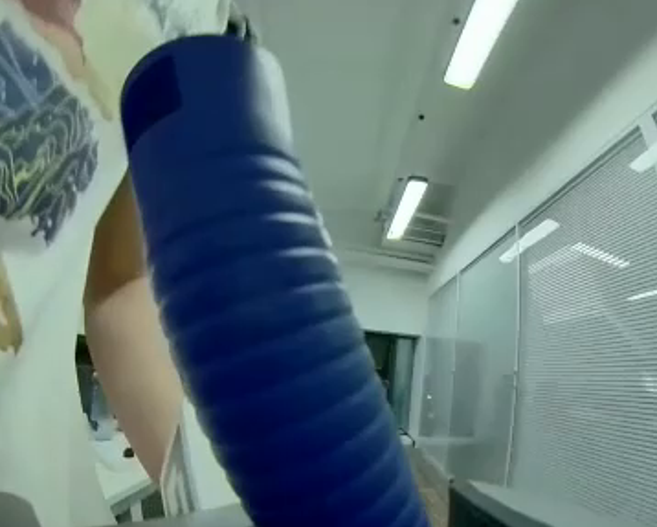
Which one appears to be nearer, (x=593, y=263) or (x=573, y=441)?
(x=573, y=441)

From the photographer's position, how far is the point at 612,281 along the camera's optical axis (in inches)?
36.76

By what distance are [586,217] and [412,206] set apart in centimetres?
186.5

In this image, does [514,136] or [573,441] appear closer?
[573,441]

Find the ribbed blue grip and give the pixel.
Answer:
(287,406)

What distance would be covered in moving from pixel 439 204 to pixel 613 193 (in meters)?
3.152

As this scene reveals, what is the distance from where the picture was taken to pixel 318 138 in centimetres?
340.4

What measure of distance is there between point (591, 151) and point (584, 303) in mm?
938

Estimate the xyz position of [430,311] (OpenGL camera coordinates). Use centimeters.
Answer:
(160.8, -71.9, -417.0)

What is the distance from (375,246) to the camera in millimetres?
4729

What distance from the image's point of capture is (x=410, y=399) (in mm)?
4225

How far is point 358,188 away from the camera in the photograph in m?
4.062

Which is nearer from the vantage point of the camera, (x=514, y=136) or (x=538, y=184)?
(x=538, y=184)

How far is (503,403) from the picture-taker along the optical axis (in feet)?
5.317

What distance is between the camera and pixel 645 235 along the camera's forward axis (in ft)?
2.549

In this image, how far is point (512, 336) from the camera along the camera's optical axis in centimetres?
172.8

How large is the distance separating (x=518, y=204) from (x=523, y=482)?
85.36 inches

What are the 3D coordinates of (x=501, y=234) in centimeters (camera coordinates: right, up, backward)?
(151.1, 34.1, -221.7)
